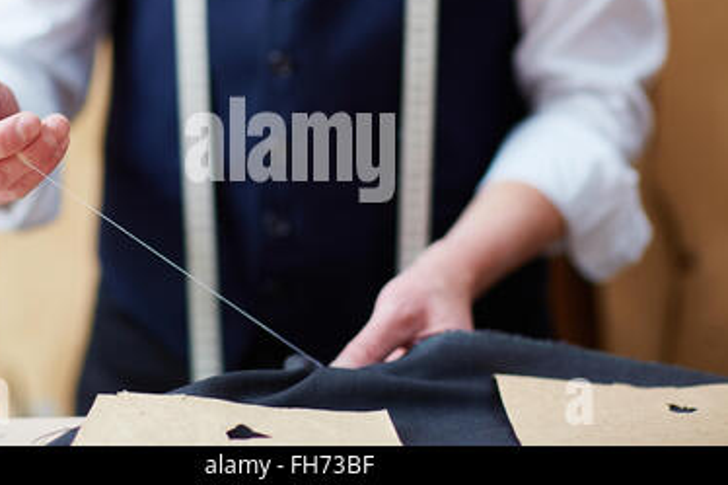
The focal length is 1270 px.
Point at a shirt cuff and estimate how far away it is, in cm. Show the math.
Position in the image: (579, 189)
Edge pixels: (522, 121), (637, 260)
Apparent span = sqrt((637 - 522)^2 + (260 - 121)^2) = 180 px
True span: about 13.0 cm
Depth = focal length * true span / apparent span = 1270 * 13.0 / 180 = 91.7 cm
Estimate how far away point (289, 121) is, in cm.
90.5
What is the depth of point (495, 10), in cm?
95.1
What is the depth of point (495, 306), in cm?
99.1
